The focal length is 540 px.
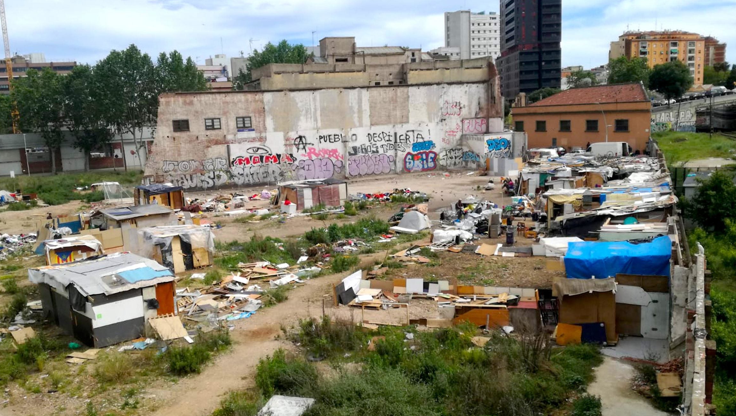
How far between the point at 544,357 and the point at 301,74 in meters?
38.1

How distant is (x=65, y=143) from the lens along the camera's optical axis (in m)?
57.7

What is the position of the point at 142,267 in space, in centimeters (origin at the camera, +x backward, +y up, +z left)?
(-1305, -146, 548)

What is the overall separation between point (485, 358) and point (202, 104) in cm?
3290

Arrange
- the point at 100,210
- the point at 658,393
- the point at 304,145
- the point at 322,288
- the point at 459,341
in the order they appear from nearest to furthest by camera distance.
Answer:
the point at 658,393 → the point at 459,341 → the point at 322,288 → the point at 100,210 → the point at 304,145

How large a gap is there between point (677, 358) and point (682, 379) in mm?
921

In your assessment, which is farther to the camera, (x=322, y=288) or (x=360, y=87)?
(x=360, y=87)

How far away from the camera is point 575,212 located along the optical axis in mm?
21282

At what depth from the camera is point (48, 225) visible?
22.9 meters

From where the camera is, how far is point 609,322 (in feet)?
39.2

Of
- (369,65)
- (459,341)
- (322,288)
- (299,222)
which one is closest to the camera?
(459,341)

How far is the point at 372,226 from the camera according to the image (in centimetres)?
2368

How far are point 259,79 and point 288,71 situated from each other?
5.48 m

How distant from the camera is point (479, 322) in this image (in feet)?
42.8

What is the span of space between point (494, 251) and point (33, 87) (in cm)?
5518

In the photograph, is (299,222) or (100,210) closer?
(100,210)

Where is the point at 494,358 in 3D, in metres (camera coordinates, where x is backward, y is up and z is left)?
(-10.63, -2.94, -2.47)

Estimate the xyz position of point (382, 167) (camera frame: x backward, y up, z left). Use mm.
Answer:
(-44525, 3372, -1159)

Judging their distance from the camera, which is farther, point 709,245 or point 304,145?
point 304,145

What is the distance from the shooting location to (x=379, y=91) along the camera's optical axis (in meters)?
43.8

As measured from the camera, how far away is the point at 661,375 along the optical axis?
9.71m

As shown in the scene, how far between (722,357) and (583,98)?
3794 centimetres

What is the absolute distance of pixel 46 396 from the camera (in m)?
10.1
